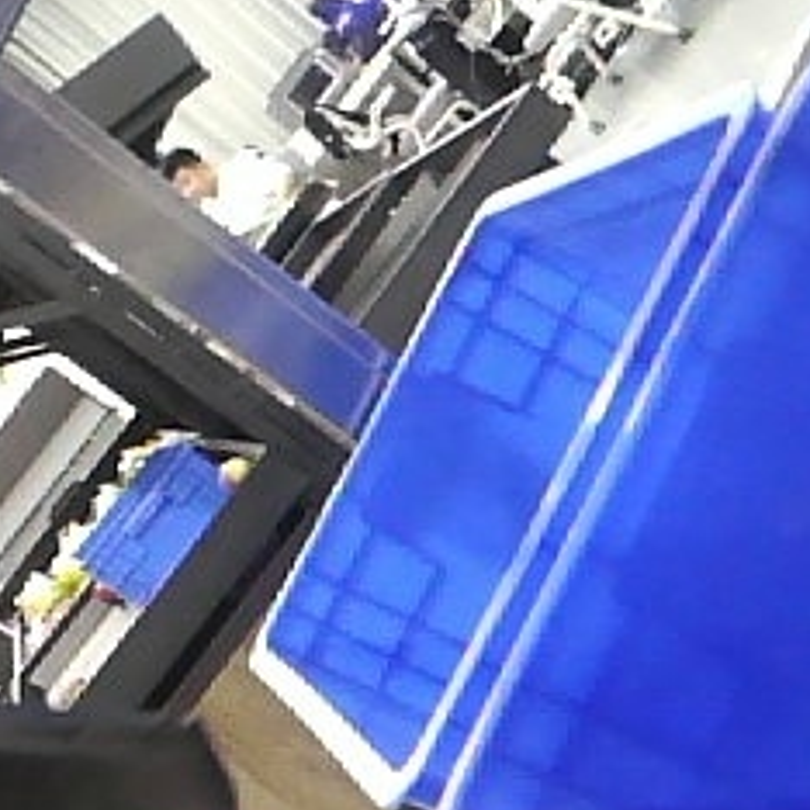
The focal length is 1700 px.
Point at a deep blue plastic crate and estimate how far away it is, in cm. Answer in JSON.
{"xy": [399, 610], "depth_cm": 106.1}
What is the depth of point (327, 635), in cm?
105.2
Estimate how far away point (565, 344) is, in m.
1.067
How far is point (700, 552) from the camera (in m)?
0.614
